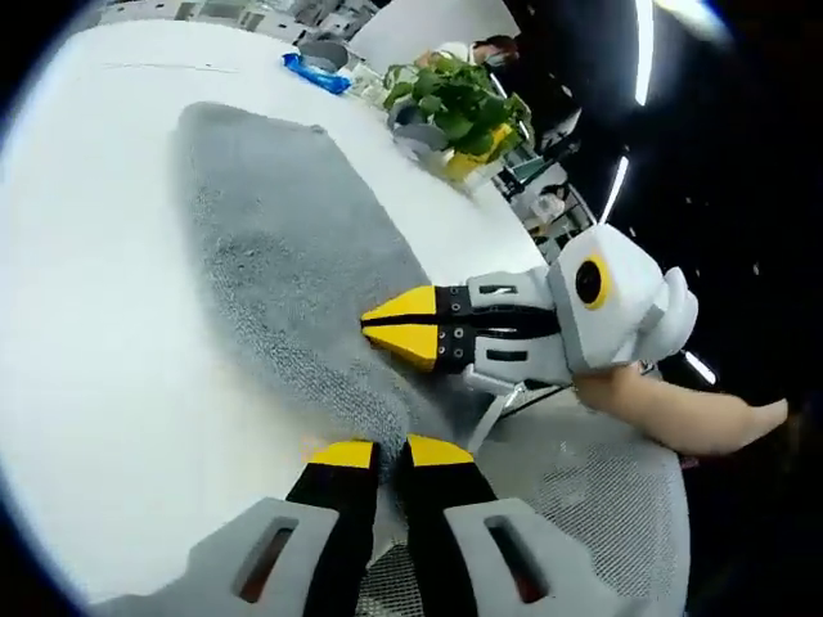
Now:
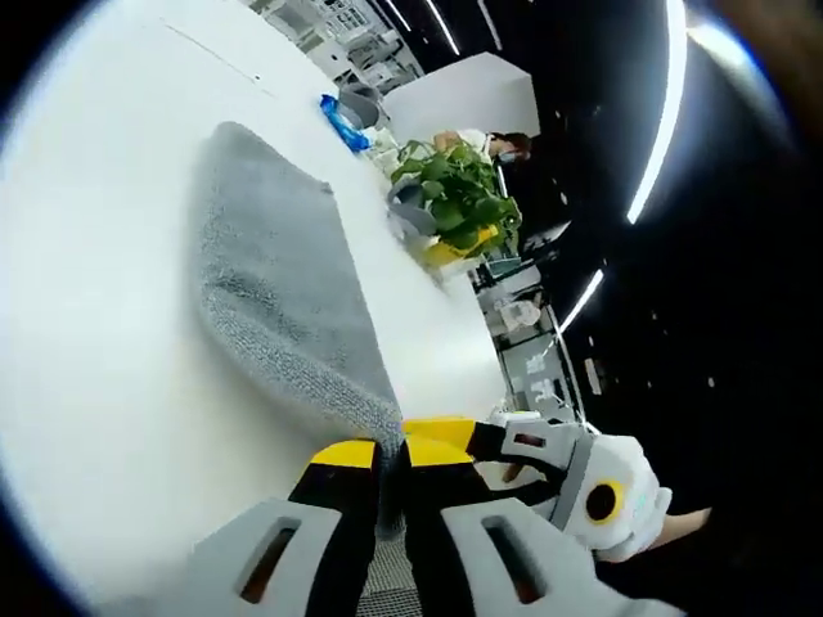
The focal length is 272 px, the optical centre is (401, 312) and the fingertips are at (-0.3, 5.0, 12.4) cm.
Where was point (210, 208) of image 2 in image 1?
[194, 185]
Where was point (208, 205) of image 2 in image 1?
[192, 184]
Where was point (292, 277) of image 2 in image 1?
[303, 218]
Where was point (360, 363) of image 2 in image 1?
[401, 283]
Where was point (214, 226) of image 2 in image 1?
[201, 198]
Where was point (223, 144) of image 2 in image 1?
[192, 124]
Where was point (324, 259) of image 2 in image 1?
[335, 192]
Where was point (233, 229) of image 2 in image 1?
[224, 194]
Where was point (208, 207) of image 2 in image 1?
[192, 186]
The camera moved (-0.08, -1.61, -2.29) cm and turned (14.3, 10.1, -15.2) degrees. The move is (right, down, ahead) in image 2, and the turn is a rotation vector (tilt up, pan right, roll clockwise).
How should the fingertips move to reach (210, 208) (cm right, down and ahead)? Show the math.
Match in image 1: (194, 185)
Lens distortion: significant, but it mostly cancels in the depth
Corrected for the turn = (194, 185) rotated by (-14.3, -10.1, 15.2) degrees = (173, 192)
Parallax in x = 173 - 210 = -37 px
Pixels from centre = 173 - 401 = -228 px
Depth = (focal length · move right - pixels from centre · move ahead) / parallax = (272 · (-0.08) - (-228) · (-2.29)) / (-37) = (-21.76 - 522.12) / (-37) = -543.88 / (-37) = 14.7 cm
Right of the camera ≈ -13.6 cm
Down from the camera ≈ -7.4 cm
Offset = (right, down, depth) - fingertips = (-13.6, -7.4, 14.7) - (-0.3, 5.0, 12.4) = (-13.3, -12.4, 2.3) cm
Would closing now pinch that exact spot? no
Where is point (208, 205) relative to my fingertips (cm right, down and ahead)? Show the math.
Match in image 1: (192, 184)
Lens distortion: significant, but it mostly cancels in the depth
Corrected for the turn = (192, 184) rotated by (-14.3, -10.1, 15.2) degrees = (171, 190)
Parallax in x = 171 - 208 = -37 px
Pixels from centre = 171 - 401 = -230 px
Depth = (focal length · move right - pixels from centre · move ahead) / parallax = (272 · (-0.08) - (-230) · (-2.29)) / (-37) = (-21.76 - 526.7) / (-37) = -548.46 / (-37) = 14.8 cm
Right of the camera ≈ -13.9 cm
Down from the camera ≈ -7.8 cm
Offset = (right, down, depth) - fingertips = (-13.9, -7.8, 14.8) - (-0.3, 5.0, 12.4) = (-13.6, -12.8, 2.4) cm
Would closing now pinch that exact spot? no
